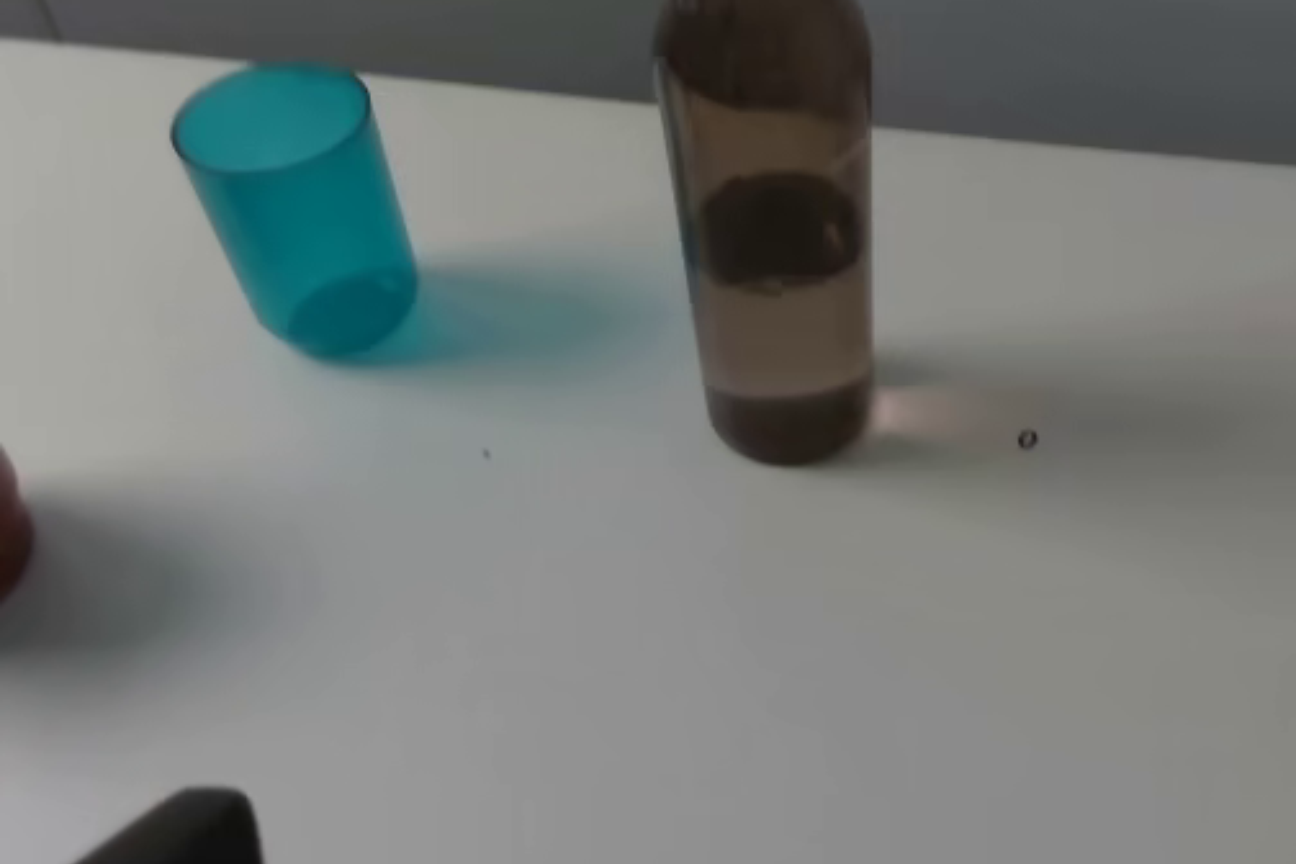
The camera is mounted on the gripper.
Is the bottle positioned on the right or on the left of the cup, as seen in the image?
right
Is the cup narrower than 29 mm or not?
no
